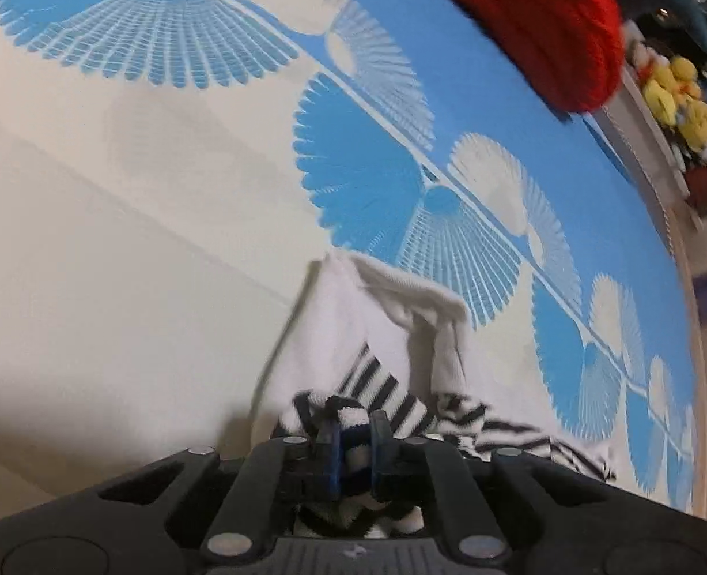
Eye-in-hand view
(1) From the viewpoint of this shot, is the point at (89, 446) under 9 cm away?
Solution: no
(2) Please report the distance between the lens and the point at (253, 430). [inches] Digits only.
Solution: 8.4
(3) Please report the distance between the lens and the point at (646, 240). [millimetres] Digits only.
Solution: 943
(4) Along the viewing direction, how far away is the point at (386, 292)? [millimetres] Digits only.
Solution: 273
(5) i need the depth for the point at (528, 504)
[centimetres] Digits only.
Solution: 6.8
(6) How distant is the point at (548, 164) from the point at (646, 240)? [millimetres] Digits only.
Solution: 580
